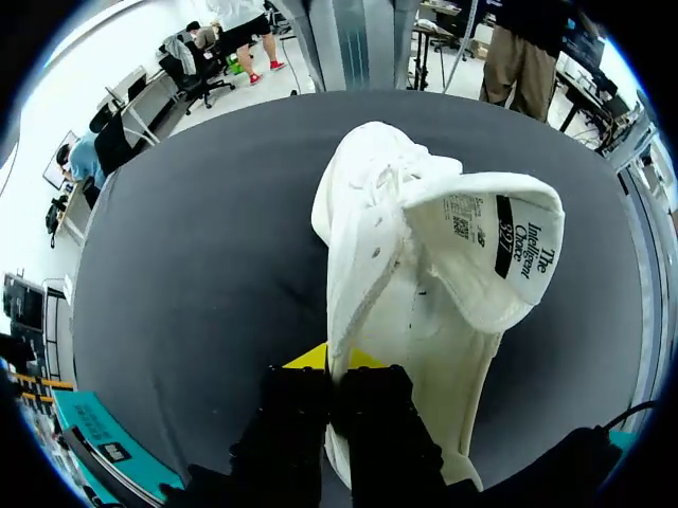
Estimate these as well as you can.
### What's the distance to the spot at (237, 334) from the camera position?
20.4 cm

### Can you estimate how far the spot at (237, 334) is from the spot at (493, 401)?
26.7 cm

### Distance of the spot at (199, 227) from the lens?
25.6 cm

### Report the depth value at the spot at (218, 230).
24.8 cm

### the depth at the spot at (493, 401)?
14.5 cm

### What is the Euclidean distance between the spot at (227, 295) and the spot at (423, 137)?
31.2 cm

